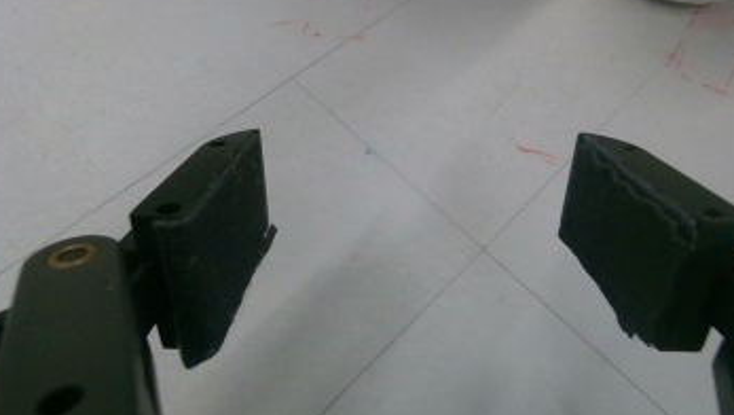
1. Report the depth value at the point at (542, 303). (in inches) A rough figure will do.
It's 5 inches away.
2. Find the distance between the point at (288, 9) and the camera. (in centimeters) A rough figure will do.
Close to 19 centimeters.
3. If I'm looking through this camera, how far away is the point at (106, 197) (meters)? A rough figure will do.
About 0.15 meters.
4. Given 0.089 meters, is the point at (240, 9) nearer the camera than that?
No.
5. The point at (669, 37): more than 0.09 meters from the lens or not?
Yes.
